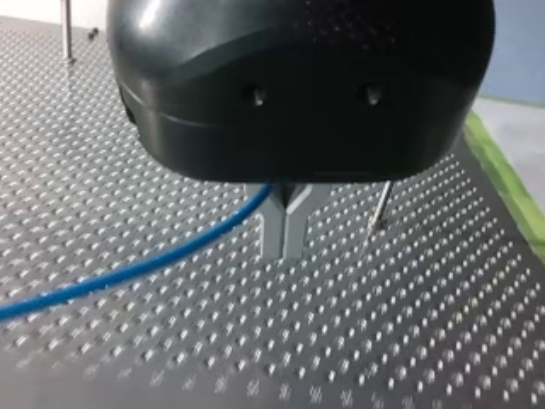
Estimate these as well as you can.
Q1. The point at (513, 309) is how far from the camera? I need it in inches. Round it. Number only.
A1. 17

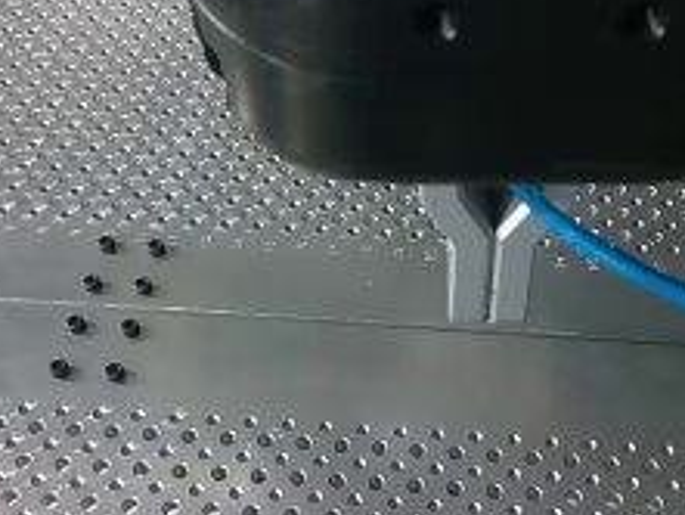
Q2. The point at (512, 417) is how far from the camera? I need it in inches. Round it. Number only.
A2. 20

